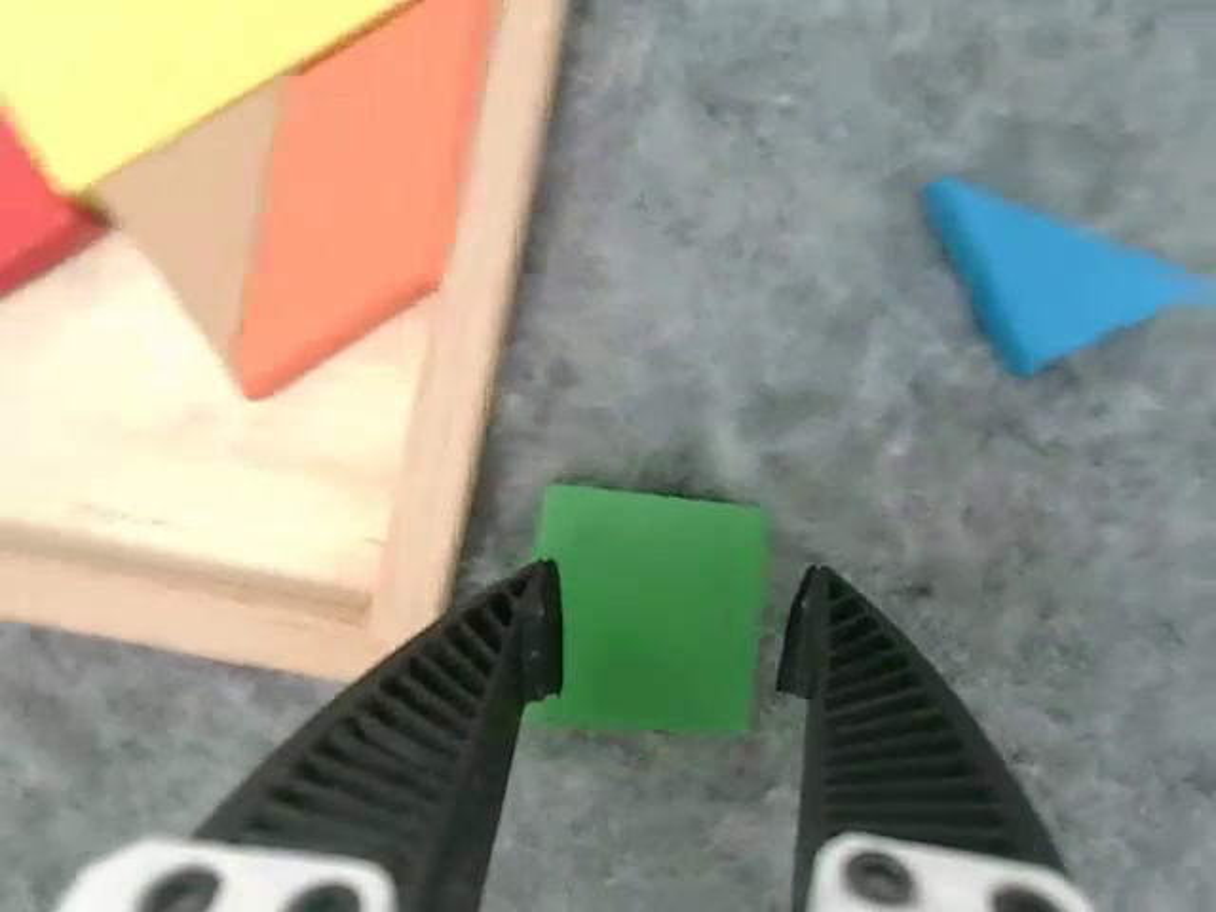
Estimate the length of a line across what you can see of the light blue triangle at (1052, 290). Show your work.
Actual span ≈ 2.6 cm
Edges: (1021, 373), (1077, 225)
Apparent span = √((1077 - 1021)² + (373 - 225)²) = 158 px
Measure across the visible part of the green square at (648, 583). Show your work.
Actual span ≈ 3.6 cm
Edges: (643, 729), (652, 495)
Apparent span = √((652 - 643)² + (729 - 495)²) = 234 px
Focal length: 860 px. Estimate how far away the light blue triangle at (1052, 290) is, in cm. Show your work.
Depth = focal length × actual span / apparent span = 860 × 2.6 / 158 = 14.2 cm
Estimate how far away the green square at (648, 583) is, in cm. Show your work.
Depth = focal length × actual span / apparent span = 860 × 3.6 / 234 = 13.2 cm
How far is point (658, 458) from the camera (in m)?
0.145
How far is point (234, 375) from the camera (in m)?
0.131
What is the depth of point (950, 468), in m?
0.148
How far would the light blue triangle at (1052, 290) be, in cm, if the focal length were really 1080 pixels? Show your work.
Depth = focal length × actual span / apparent span = 1080 × 2.6 / 158 = 17.8 cm
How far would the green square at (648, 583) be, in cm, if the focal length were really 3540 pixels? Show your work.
Depth = focal length × actual span / apparent span = 3540 × 3.6 / 234 = 54.5 cm
